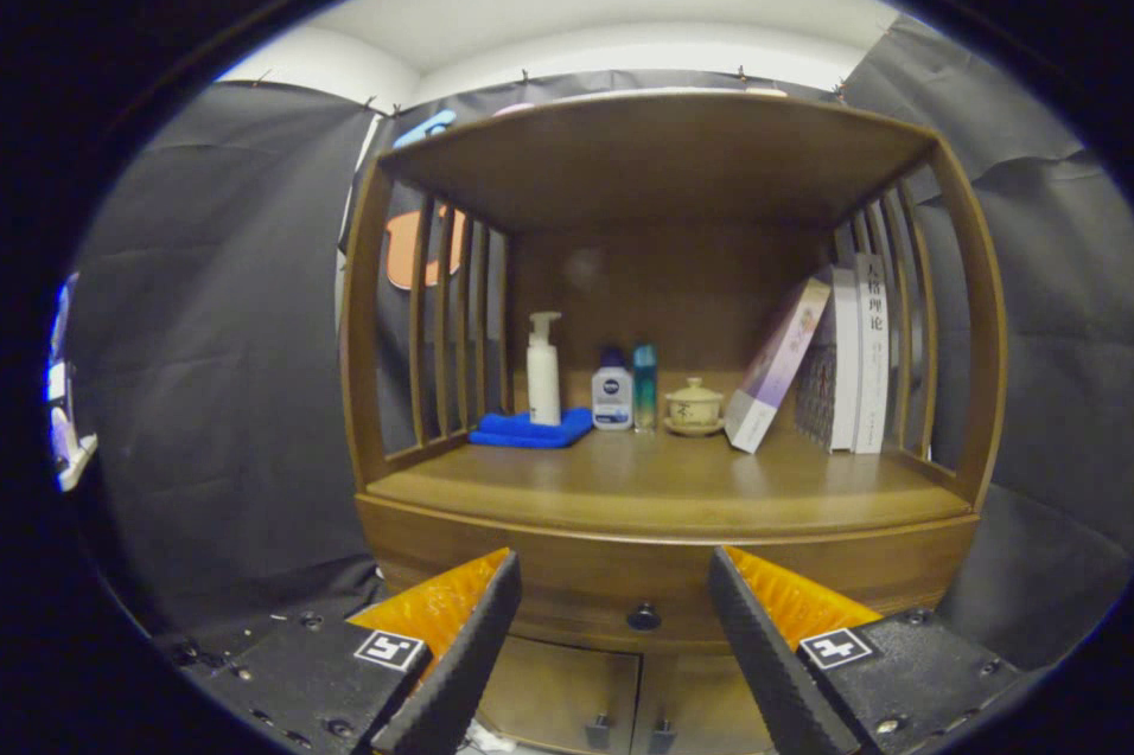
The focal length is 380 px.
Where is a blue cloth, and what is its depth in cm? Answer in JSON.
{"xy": [530, 430], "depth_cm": 47.5}
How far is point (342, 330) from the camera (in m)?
0.272
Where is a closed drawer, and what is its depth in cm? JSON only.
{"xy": [610, 597], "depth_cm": 24.6}
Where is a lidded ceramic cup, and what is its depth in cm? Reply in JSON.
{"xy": [694, 404], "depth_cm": 49.9}
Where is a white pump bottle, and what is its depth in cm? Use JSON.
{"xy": [543, 370], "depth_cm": 53.6}
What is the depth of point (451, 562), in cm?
26.7
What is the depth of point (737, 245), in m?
0.525
